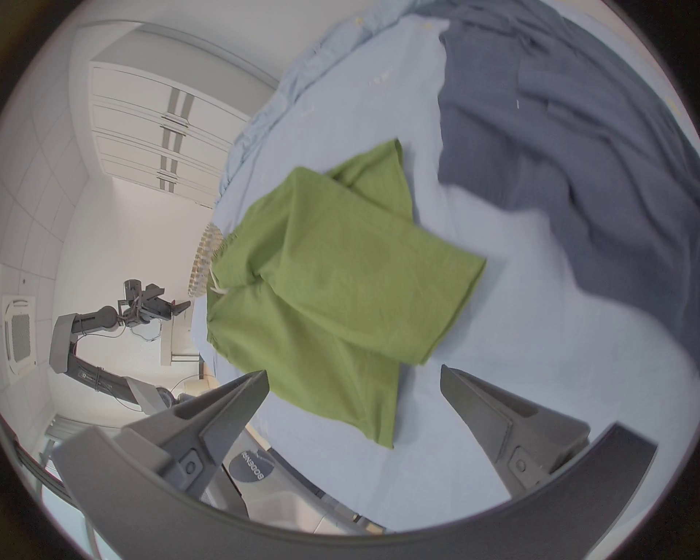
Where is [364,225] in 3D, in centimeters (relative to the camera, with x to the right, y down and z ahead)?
(1.3, -4.6, 15.4)

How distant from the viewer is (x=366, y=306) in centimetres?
13.7

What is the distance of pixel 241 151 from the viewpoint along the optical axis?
72.6 centimetres

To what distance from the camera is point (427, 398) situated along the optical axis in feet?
0.359

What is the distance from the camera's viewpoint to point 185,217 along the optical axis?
2024 mm

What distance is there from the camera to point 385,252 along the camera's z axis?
138 mm

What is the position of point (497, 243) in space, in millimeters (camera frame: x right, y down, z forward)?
(93, -23, 98)

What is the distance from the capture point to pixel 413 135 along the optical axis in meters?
0.151

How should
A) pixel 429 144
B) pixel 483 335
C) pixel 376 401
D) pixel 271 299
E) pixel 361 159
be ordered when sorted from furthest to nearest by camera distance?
1. pixel 271 299
2. pixel 361 159
3. pixel 429 144
4. pixel 376 401
5. pixel 483 335

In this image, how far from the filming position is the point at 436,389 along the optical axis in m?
0.107

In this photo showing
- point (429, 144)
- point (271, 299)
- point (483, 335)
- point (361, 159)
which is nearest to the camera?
point (483, 335)

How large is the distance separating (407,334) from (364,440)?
4.22 inches

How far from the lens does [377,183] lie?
0.536ft

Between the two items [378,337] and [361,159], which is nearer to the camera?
[378,337]

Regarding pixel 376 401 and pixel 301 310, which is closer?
pixel 376 401

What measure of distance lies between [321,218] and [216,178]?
83.60 inches

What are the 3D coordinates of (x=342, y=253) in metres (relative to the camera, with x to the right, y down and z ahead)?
(-0.006, -0.022, 0.158)

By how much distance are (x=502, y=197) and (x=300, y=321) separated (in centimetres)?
20.8

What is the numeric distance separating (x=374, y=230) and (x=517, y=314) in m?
0.116

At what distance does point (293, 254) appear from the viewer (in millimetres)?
177

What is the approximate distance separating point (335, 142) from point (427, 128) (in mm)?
148

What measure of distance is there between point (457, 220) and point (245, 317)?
1.012ft
